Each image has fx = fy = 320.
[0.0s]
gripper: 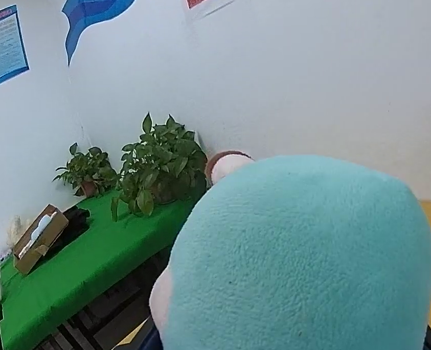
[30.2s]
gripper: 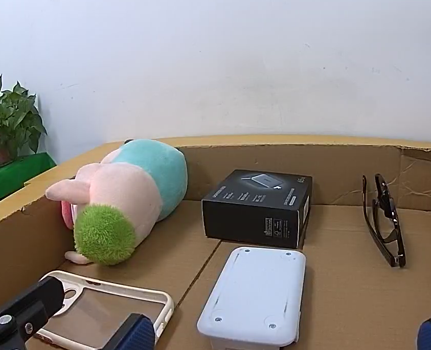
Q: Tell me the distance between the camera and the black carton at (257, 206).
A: 0.30 metres.
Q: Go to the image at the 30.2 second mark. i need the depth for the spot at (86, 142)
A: 1.16 metres.
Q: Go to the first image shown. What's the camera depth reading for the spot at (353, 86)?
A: 0.72 metres.
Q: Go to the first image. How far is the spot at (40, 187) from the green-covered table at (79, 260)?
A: 1.16 metres.
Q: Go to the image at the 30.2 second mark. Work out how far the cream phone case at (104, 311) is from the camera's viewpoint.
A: 0.24 metres.
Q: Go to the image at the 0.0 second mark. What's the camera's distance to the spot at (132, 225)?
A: 1.27 metres.
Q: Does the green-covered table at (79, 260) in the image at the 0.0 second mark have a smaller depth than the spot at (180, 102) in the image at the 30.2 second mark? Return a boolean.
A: False
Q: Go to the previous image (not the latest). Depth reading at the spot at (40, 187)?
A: 2.03 metres.
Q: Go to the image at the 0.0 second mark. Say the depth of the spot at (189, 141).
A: 1.20 metres.
